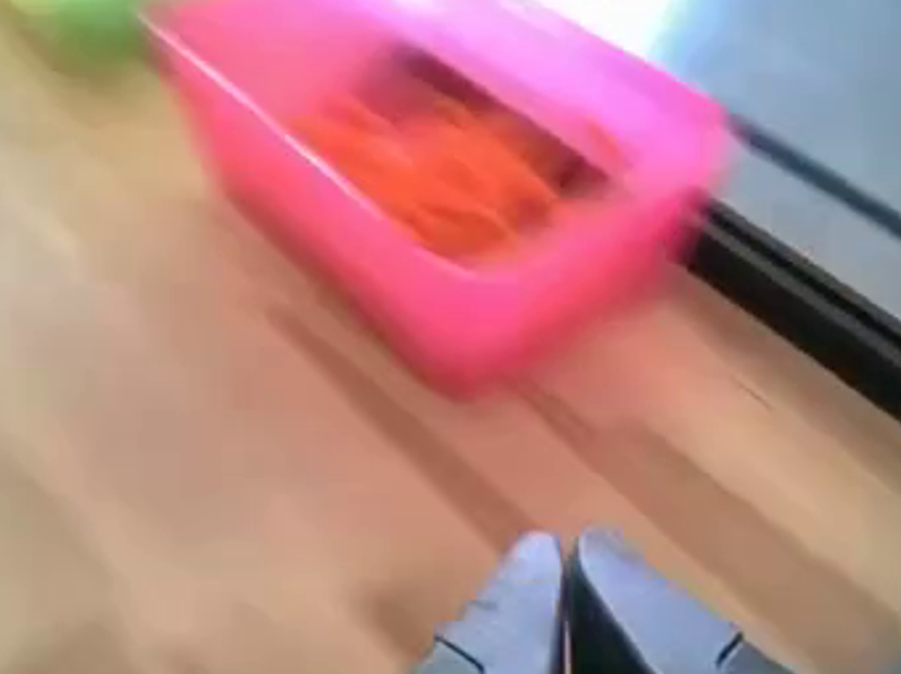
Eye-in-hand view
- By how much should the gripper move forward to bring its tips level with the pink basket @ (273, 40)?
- Approx. 28 cm.
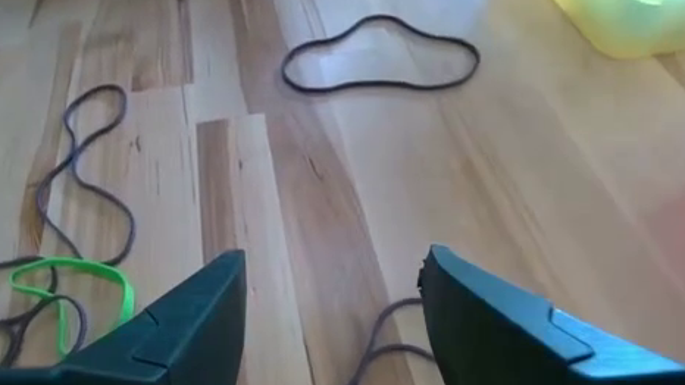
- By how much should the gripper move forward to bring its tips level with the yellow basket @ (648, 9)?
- Approx. 21 cm.
